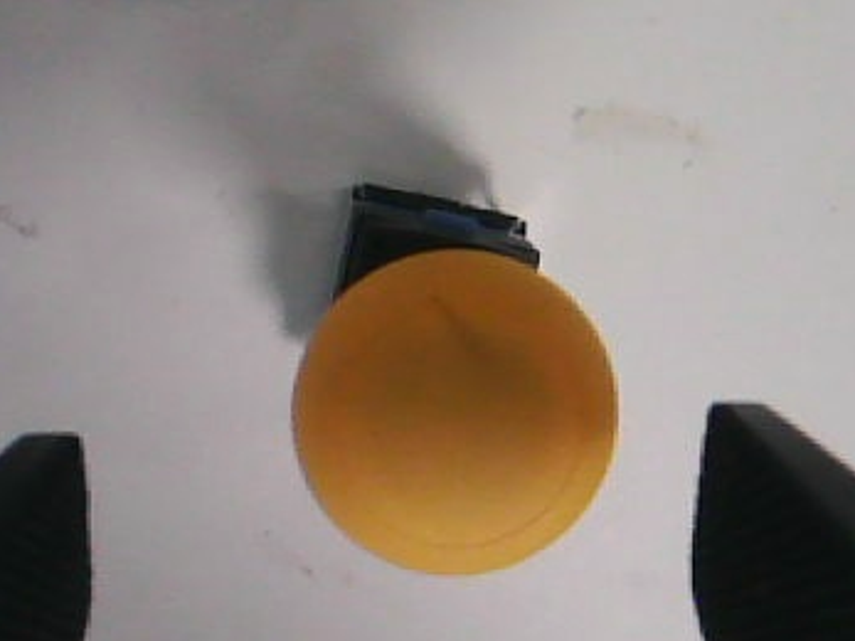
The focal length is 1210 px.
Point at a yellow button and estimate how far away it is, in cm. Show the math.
Pixel: (457, 395)
Endpoints: (454, 252), (454, 573)
Span in the image = 573 - 252 = 321 px
Real span ≈ 3.7 cm
Depth = focal length × real span / span in the image = 1210 × 3.7 / 321 = 13.9 cm
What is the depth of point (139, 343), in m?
0.212
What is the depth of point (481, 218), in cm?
19.7
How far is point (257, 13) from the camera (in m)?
0.208
